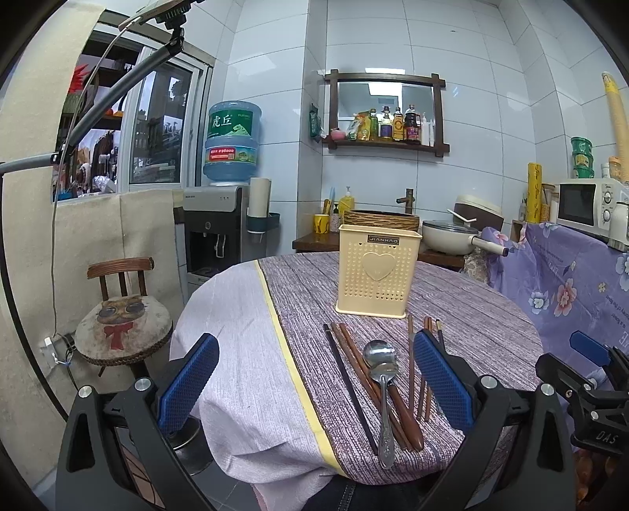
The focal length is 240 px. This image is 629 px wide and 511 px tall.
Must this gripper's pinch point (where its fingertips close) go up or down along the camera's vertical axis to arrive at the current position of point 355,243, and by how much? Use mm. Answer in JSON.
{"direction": "up", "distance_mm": 69}

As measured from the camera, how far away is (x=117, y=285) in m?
0.652

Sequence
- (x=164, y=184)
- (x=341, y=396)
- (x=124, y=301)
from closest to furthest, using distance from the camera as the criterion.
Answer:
1. (x=341, y=396)
2. (x=124, y=301)
3. (x=164, y=184)

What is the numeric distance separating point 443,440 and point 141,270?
2.827 ft

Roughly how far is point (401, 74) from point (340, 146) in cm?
64.8

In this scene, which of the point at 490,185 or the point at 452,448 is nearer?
the point at 452,448

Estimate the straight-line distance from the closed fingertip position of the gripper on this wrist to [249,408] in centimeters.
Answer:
15.4

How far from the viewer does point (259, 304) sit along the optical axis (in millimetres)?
449

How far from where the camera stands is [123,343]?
411 mm

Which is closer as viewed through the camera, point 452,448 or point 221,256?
point 452,448

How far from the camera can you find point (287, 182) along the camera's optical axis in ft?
3.648

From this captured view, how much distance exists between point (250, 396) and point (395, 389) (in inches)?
6.35

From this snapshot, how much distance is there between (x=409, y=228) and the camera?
1.026 metres

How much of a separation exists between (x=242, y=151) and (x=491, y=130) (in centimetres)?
147.7

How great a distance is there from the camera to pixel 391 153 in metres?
1.292

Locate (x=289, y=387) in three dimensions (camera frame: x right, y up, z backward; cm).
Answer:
(-2.9, -14.0, -24.7)

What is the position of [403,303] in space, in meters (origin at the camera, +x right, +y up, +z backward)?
(0.158, -0.071, -0.410)

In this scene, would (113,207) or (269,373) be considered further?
(113,207)

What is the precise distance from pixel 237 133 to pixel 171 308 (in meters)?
0.858

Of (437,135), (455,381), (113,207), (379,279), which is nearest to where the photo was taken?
(455,381)

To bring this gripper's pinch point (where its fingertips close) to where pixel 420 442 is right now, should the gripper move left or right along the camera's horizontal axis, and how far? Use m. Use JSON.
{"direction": "right", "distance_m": 0.098}

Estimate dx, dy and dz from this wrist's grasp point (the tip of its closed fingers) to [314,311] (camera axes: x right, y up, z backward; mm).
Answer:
(-2, -52, -307)

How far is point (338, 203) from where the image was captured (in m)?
1.391

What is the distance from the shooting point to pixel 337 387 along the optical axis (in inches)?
9.88

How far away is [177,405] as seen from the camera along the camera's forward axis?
6.3 cm

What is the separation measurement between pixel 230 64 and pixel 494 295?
5.577 feet

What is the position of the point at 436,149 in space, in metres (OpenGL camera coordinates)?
(0.696, 0.657, -1.153)
